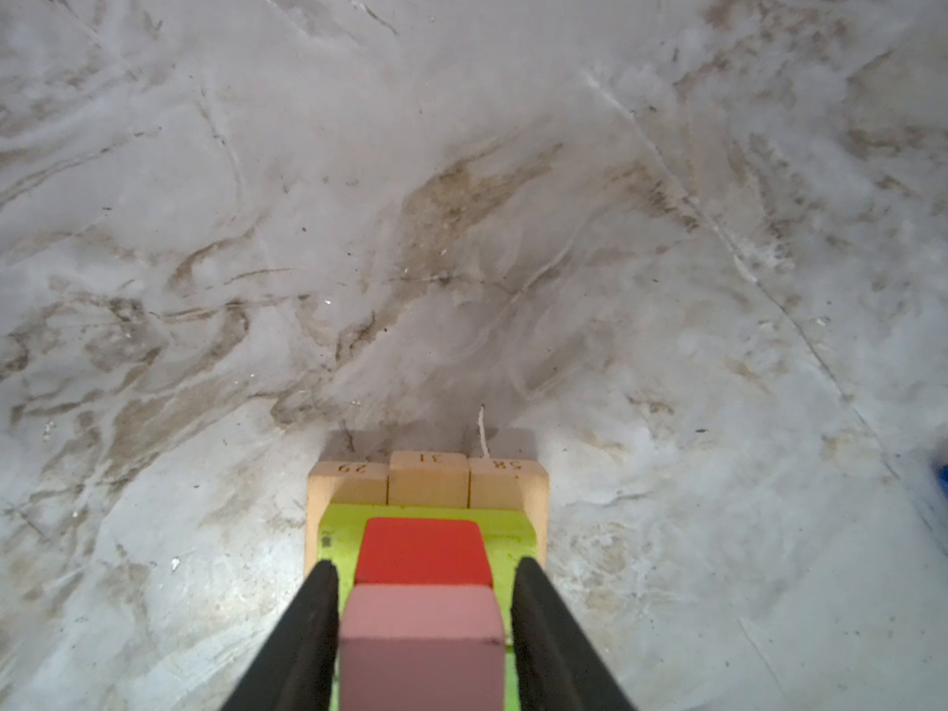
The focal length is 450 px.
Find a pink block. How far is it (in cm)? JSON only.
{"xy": [420, 635], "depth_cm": 7.8}
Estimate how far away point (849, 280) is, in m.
0.152
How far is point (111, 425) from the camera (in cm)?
15.0
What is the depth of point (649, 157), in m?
0.150
